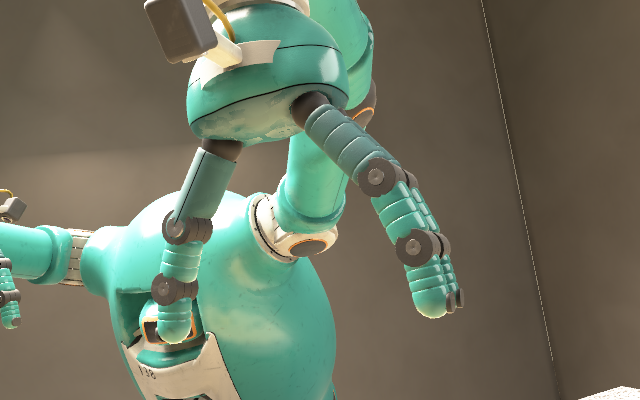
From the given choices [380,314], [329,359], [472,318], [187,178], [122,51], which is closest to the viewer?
[187,178]

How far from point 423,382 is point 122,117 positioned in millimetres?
1849

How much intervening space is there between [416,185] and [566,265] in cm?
269.8

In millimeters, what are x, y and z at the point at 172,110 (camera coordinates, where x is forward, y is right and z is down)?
(2290, -656, -398)

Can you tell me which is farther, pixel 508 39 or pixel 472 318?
pixel 508 39

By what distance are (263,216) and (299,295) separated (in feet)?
0.573

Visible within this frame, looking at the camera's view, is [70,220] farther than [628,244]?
No

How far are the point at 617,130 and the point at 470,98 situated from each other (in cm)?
80.4

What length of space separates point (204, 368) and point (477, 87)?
2520 mm

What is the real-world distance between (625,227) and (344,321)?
1334 millimetres

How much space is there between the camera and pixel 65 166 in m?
2.098

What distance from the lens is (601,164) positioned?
239.5 centimetres

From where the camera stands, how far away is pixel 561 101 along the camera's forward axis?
257.4 centimetres

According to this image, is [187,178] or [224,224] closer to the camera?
[187,178]

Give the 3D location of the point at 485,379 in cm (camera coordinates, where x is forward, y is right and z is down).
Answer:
(261.1, 83.9, 91.0)

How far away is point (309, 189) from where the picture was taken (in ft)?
2.265

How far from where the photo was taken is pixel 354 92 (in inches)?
20.09

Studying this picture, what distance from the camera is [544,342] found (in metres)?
2.778

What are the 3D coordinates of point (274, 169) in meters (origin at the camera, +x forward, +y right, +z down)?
(2.410, -0.213, -0.143)

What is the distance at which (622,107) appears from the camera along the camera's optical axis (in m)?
2.272

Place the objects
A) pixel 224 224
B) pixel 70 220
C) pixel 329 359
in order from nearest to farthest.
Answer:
pixel 224 224, pixel 329 359, pixel 70 220

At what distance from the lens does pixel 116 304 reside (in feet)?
2.916

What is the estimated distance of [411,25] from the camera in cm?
283.3
